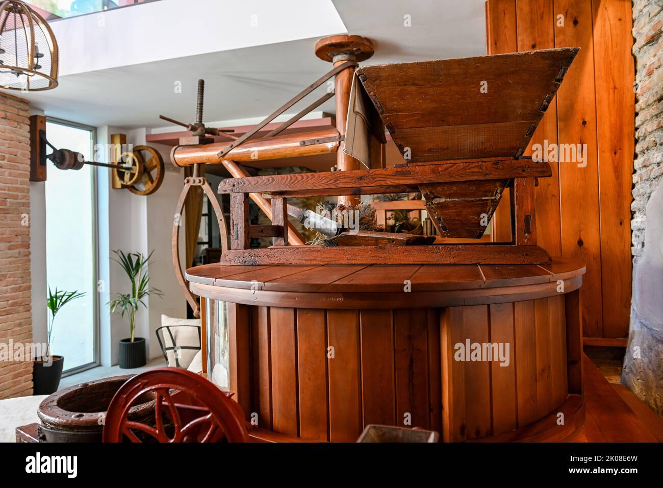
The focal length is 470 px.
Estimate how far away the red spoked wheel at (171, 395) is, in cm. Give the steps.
Edges: (104, 419), (245, 420)
Physical size: about 36.1 cm
Apparent size = sqrt((245 - 104)^2 + (420 - 419)^2) = 141 px
Distance from the camera = focal length * physical size / apparent size = 470 * 36.1 / 141 = 120.3 cm
